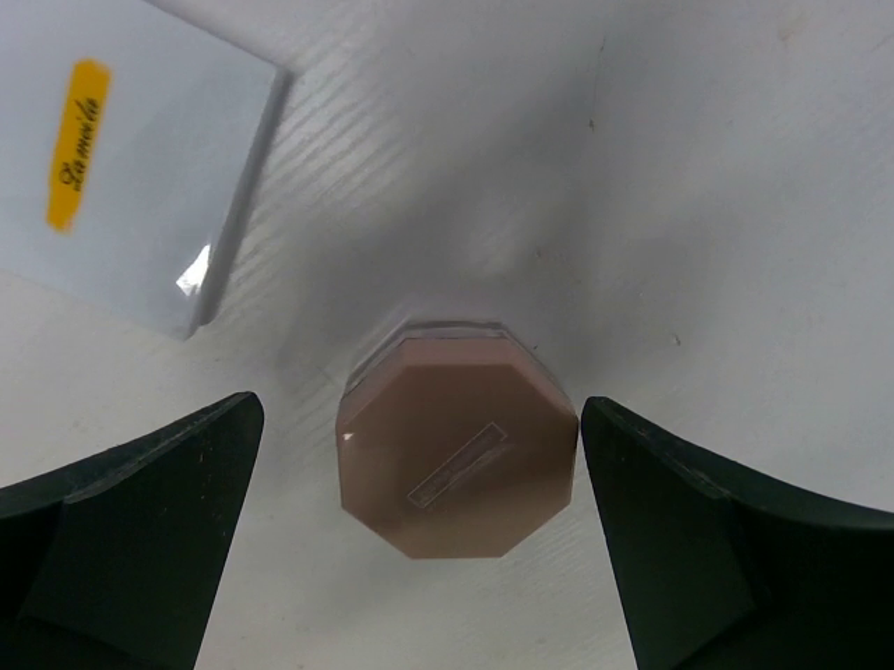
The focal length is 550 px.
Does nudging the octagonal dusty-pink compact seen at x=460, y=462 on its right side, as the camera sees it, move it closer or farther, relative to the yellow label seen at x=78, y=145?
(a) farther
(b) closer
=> b
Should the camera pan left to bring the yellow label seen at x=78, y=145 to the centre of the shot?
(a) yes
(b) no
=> a
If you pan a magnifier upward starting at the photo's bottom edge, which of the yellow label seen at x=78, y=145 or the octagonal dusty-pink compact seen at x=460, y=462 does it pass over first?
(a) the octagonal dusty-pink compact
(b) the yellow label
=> a
